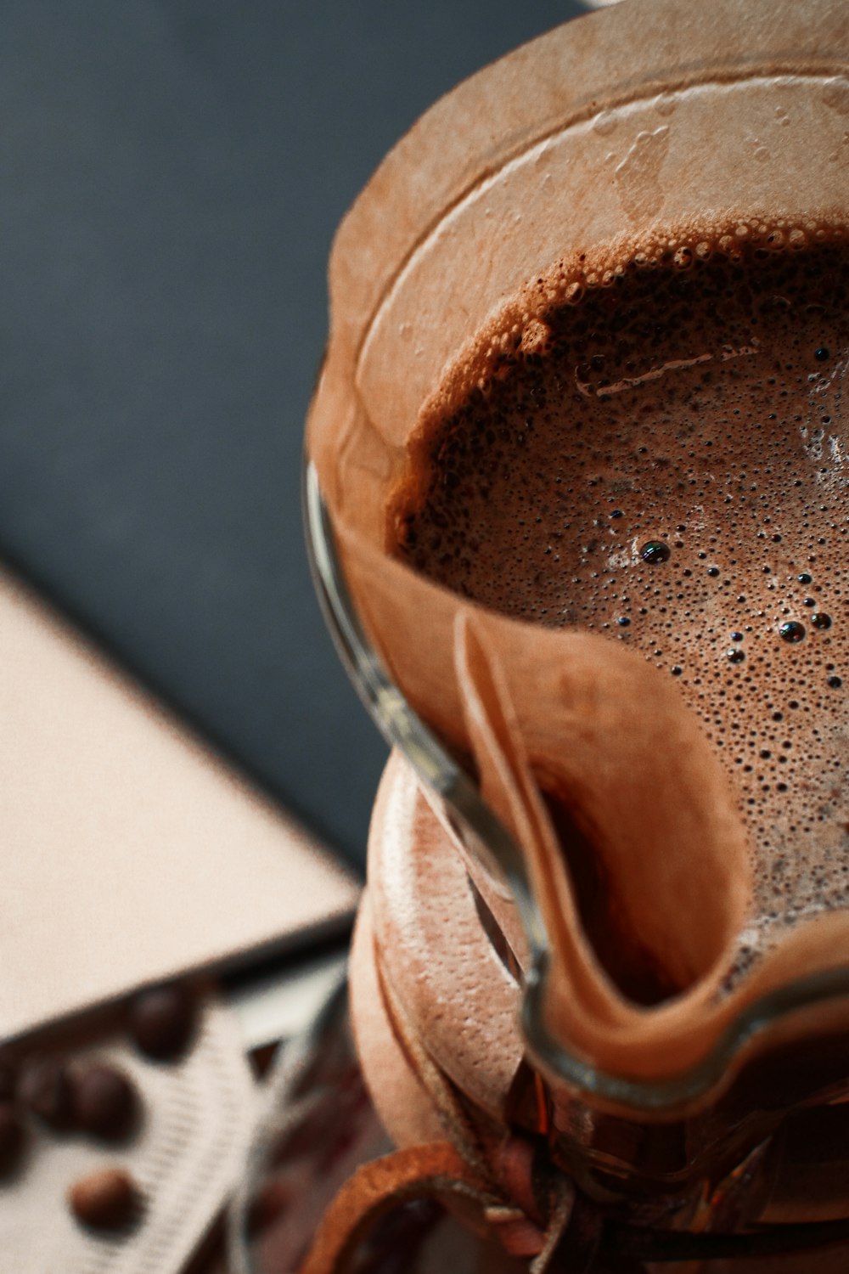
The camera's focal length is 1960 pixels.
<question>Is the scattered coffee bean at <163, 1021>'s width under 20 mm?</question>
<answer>yes</answer>
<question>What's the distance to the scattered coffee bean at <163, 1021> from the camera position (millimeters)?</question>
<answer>264 mm</answer>
